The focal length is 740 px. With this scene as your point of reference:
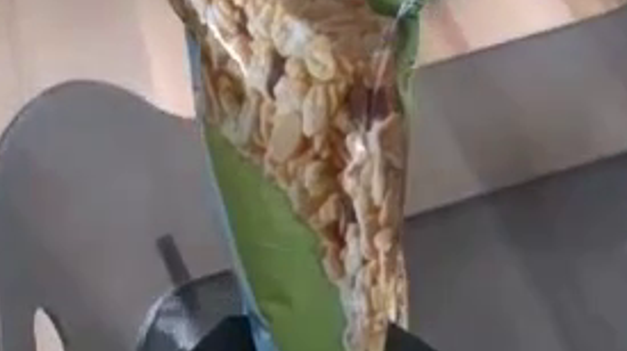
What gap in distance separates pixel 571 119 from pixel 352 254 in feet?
0.587

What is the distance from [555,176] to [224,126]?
0.561 feet

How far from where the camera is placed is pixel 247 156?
8.2 cm

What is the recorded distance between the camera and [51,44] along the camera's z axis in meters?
0.277

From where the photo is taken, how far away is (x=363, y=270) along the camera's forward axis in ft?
0.273

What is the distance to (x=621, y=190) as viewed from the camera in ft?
0.752

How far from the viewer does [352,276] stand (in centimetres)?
8.3

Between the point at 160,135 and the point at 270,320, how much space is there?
0.096 meters

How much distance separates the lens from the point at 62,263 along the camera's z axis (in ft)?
0.503

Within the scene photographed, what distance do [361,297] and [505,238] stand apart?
0.146 m

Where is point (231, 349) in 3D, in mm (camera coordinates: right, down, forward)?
(-10, 21, 90)

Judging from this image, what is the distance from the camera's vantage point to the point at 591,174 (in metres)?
0.233

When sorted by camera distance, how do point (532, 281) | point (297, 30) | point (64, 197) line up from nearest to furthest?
point (297, 30) < point (64, 197) < point (532, 281)

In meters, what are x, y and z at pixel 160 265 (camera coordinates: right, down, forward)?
(-0.046, 0.027, 0.215)

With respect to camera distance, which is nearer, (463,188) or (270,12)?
(270,12)

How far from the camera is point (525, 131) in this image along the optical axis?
0.242 m

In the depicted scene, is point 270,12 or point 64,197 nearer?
point 270,12

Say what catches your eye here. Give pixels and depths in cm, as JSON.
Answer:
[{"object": "green foil-wrapped granola bar", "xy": [299, 101], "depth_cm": 8.1}]
